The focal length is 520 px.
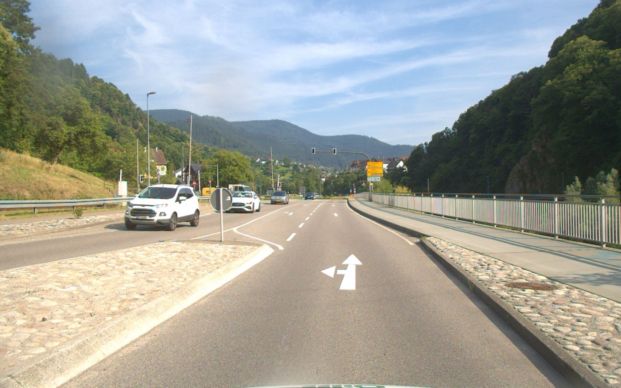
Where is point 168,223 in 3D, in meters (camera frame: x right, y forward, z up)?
(-5.38, 19.17, -1.16)

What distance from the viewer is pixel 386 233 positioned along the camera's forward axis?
63.0 ft

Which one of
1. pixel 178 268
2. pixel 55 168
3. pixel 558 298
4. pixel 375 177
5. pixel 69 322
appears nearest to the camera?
pixel 69 322

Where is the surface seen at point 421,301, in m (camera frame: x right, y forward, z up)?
(1.49, 7.37, -1.50)

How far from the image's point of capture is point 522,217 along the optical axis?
1710 cm

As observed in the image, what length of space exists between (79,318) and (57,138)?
56581 mm

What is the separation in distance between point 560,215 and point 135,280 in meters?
11.9

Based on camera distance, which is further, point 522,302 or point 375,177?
point 375,177

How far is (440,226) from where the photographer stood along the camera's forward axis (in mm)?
20189

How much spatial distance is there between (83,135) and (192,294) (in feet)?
176

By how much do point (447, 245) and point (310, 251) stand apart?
3534 mm

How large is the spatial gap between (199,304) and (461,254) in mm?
6799

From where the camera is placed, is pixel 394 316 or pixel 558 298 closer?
pixel 394 316

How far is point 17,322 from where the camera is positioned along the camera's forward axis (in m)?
5.05

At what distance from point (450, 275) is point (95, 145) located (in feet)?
179

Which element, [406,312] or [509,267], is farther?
[509,267]

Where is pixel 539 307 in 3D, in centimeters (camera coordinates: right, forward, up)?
(274, 639, -136)

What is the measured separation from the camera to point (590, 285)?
7.88 m

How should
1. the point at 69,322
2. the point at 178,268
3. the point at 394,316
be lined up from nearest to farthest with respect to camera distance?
the point at 69,322
the point at 394,316
the point at 178,268

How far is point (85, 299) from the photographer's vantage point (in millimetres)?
6113

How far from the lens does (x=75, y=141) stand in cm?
5836

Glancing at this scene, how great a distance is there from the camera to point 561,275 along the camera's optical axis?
876 centimetres

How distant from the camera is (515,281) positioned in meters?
8.31
